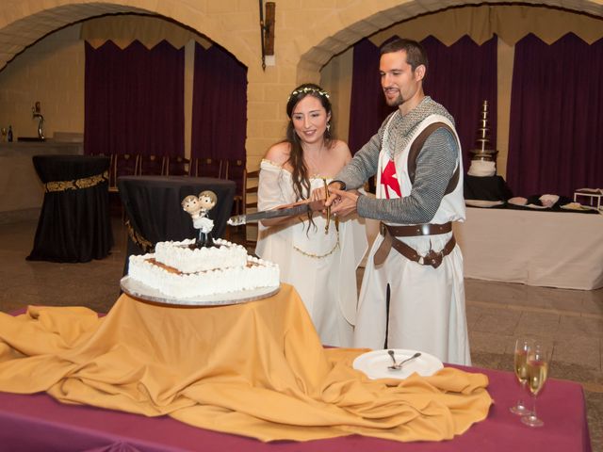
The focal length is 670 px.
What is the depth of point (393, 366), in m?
1.998
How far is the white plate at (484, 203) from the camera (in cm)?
596.1
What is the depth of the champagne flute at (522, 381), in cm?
171.8
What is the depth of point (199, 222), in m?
1.976
